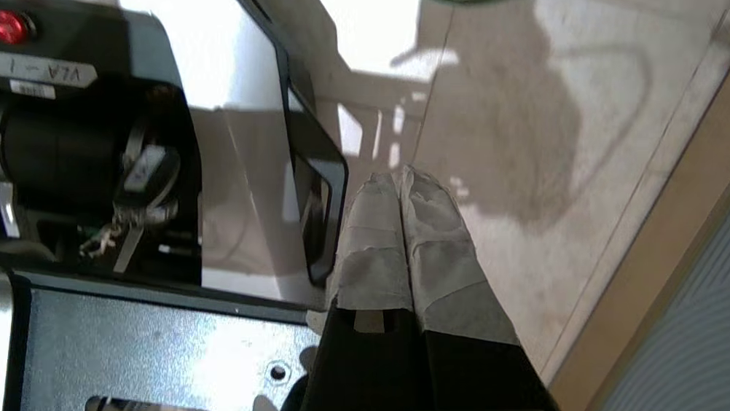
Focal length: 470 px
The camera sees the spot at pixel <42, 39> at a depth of 39.2 cm.
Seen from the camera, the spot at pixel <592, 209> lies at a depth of 72.5 cm.
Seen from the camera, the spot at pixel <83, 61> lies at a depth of 40.2 cm.
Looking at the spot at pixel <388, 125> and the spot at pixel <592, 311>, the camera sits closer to the spot at pixel <388, 125>.
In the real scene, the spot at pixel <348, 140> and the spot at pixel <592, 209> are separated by 39.4 cm, point to point.
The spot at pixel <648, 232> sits 71.6 cm from the camera.
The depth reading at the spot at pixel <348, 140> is 66.8 cm.
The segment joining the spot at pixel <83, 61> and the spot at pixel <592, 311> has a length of 79.0 cm.
